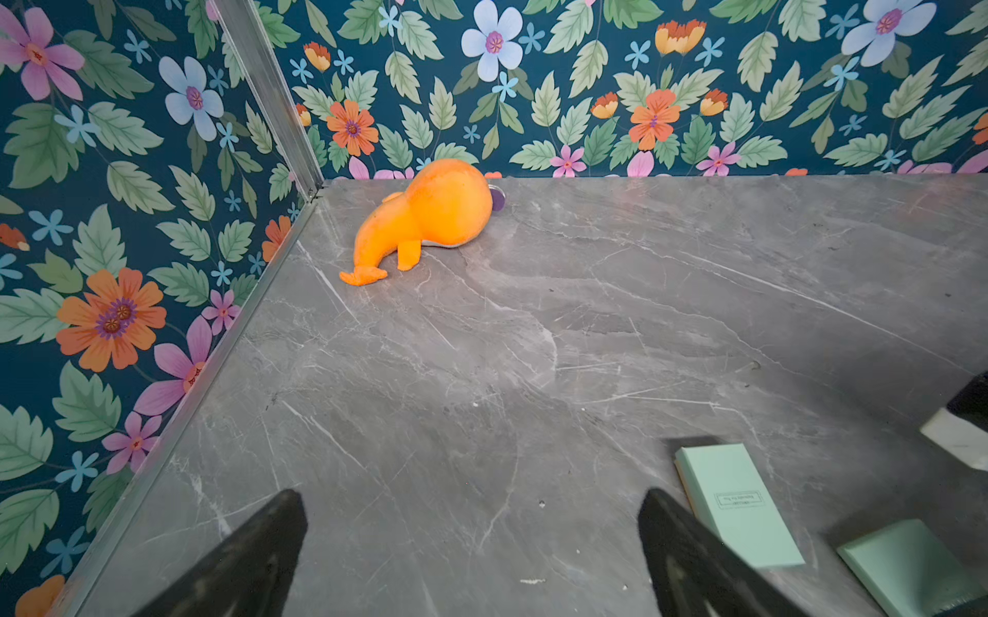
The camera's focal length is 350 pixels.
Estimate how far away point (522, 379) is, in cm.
36.6
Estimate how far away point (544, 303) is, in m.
0.426
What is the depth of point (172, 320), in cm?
42.1
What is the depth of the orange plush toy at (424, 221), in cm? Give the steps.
Actual size: about 21.9 cm
Edges: (347, 283), (483, 176)
Size in pixels = sqrt((483 - 347)^2 + (283 - 176)^2) = 173 px
Depth = focal length * actual size / size in pixels = 350 * 21.9 / 173 = 44.3 cm
